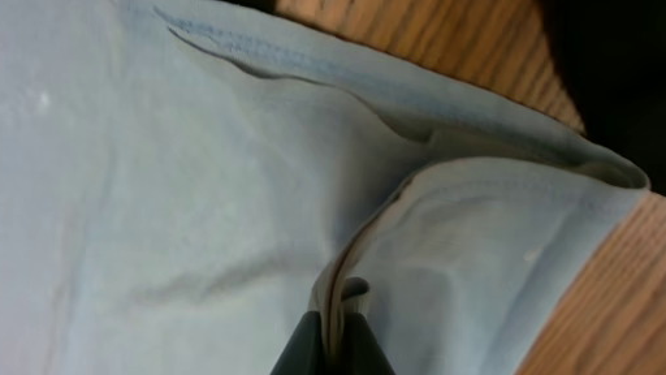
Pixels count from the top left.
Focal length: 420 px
1. From this vantage point, how far off is the point at (302, 268)? Roughly is fine. Reply in plain English.
Somewhere near 19 centimetres.
2. Could you figure out which of the point at (273, 215) and the point at (481, 125) is farther away? Reply in plain English.
That's the point at (273, 215).
3. Say whether the point at (582, 136) is located less than 30 centimetres from the camera that shot this.
yes
4. Of the point at (277, 374) and the point at (602, 259), which sits deeper in the scene? Reply in plain English.
I think the point at (602, 259).
